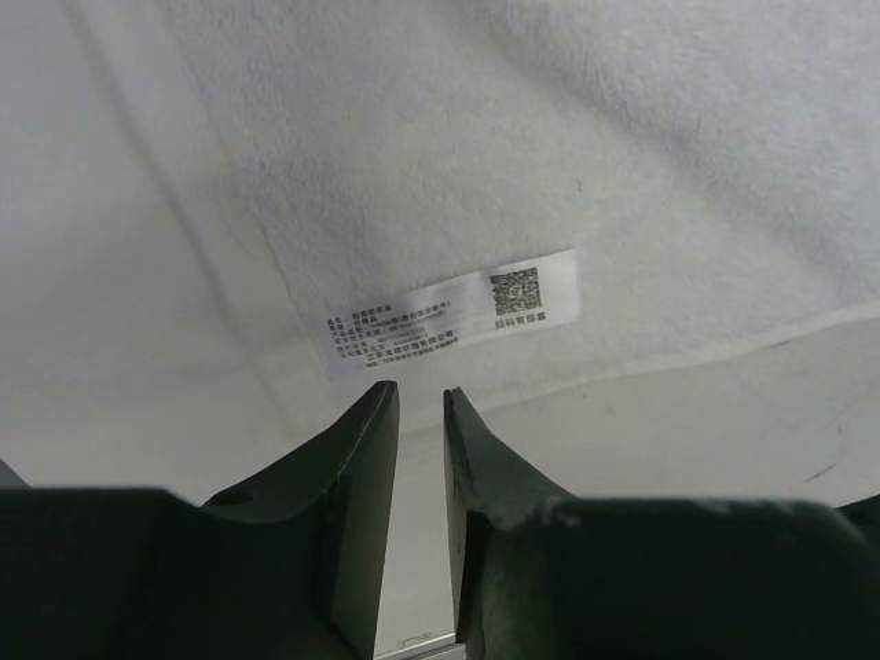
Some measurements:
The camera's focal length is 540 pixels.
Prompt: Give the depth of the small white tag near [532, 294] relative to the camera. (in cm) No need to be exact. Leave out the unit.
Response: 18

